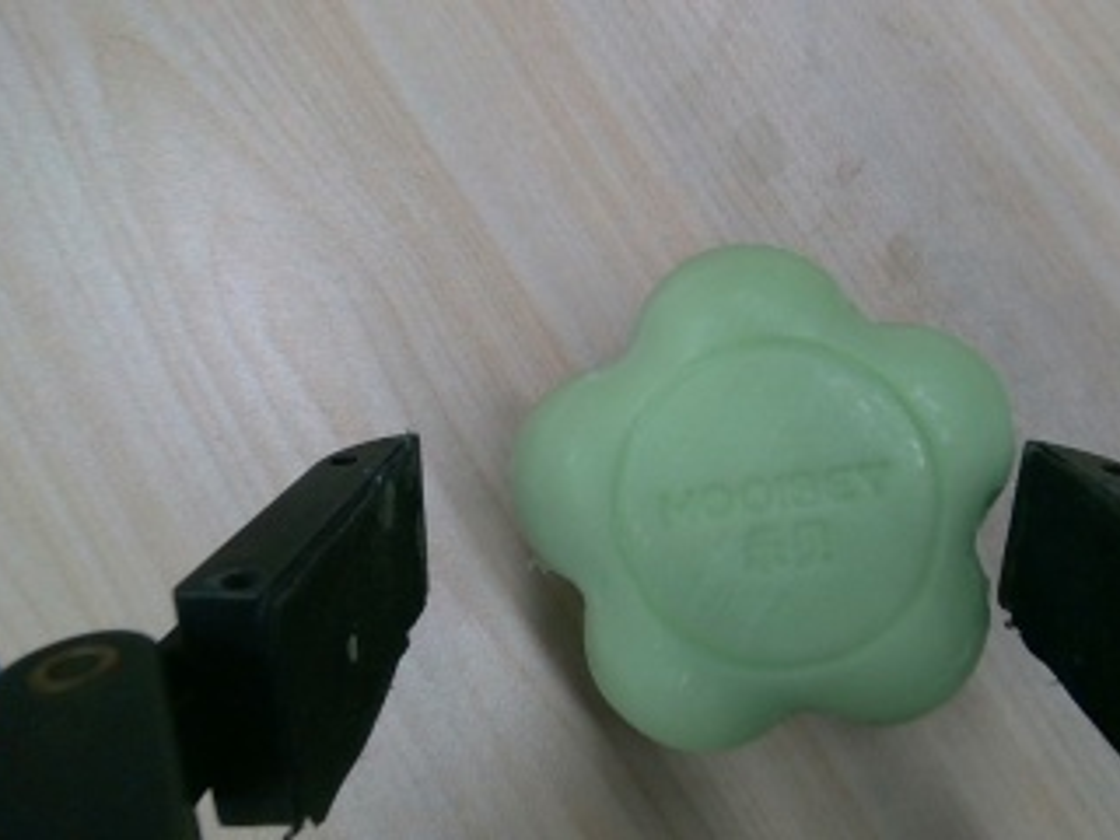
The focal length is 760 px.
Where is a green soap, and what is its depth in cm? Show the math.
Pixel: (761, 470)
Endpoints: (527, 526), (1008, 456)
Apparent span = sqrt((1008 - 527)^2 + (526 - 456)^2) = 486 px
Real span: about 6.0 cm
Depth = focal length * real span / apparent span = 760 * 6.0 / 486 = 9.4 cm
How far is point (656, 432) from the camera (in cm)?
9.1
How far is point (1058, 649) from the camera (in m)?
0.084
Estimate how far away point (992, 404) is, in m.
0.093
